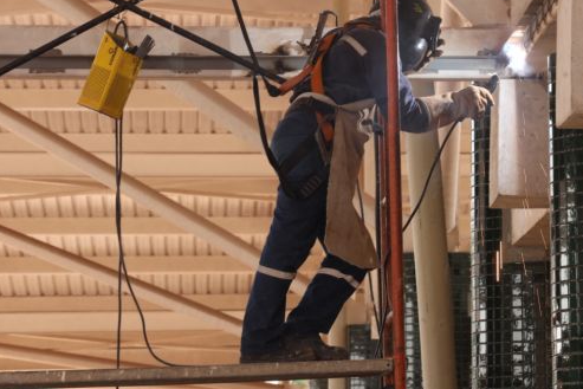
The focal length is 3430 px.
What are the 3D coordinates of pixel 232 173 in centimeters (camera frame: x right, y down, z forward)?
(-72, -26, 4208)

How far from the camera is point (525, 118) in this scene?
1985cm

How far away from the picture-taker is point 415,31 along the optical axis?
52.8ft

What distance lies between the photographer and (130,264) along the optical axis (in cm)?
5204

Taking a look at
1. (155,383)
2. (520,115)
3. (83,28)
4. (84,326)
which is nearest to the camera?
(155,383)

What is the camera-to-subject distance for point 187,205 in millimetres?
50656

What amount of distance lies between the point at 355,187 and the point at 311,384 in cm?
3349

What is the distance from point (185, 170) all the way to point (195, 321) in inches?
458

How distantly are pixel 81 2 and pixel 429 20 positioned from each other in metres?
9.86

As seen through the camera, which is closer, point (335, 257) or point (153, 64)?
point (335, 257)

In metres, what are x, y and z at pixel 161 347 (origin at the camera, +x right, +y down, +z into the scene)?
(-2.16, 2.54, 57.08)

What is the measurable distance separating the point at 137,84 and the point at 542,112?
20.7 metres

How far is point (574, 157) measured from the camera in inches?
683

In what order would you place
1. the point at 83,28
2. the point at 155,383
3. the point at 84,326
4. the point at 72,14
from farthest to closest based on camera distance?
the point at 84,326 > the point at 72,14 > the point at 83,28 > the point at 155,383

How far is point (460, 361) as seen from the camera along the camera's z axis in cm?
2992

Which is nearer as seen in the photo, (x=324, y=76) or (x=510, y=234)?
(x=324, y=76)

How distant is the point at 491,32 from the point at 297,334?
16.5 ft

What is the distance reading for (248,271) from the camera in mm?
52866

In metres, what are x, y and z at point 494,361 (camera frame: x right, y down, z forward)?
(1.33, 1.09, 22.40)

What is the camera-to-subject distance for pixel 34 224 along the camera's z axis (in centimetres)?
4914

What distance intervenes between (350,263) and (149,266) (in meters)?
36.5

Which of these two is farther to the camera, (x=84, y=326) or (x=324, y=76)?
(x=84, y=326)

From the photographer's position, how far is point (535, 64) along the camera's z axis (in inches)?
771
